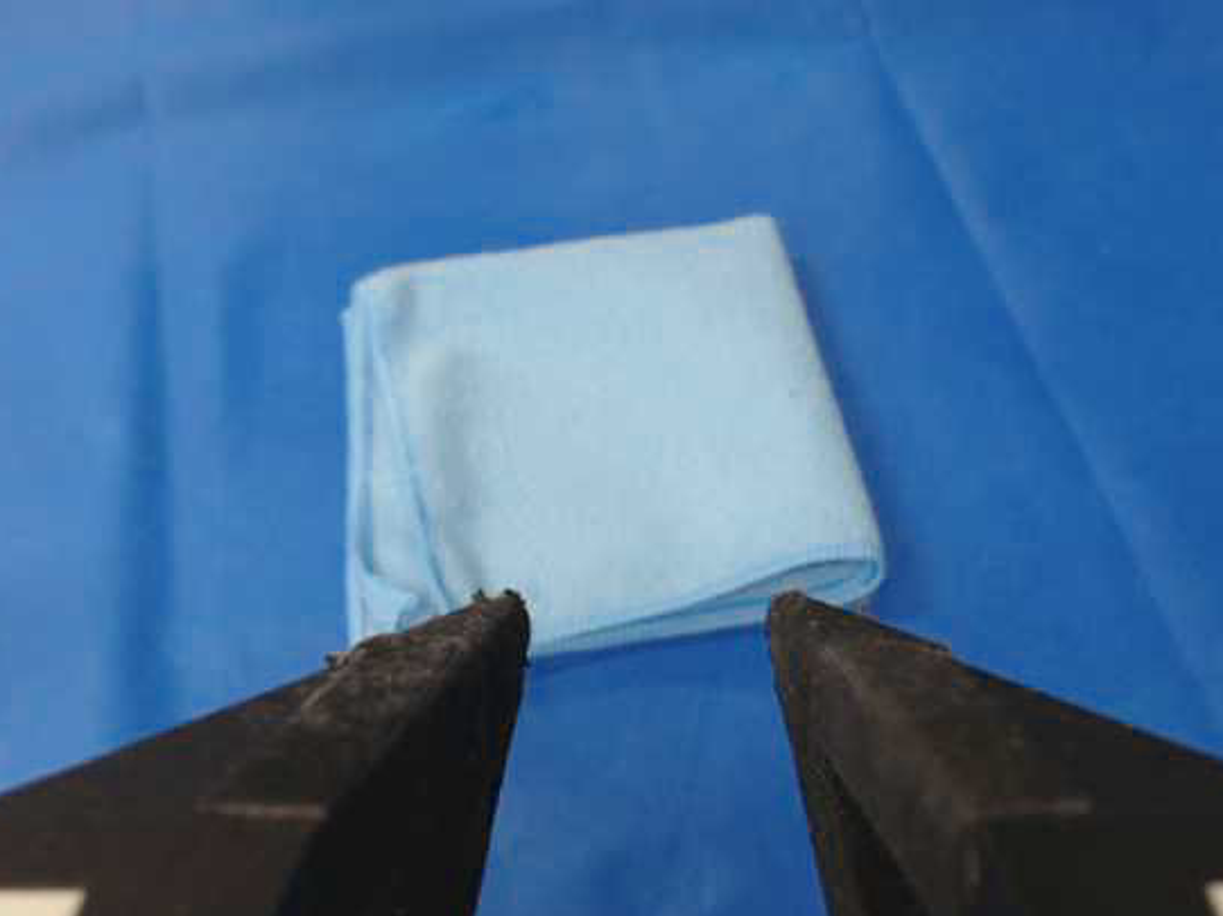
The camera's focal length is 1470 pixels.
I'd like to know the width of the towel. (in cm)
About 14.8 cm across.

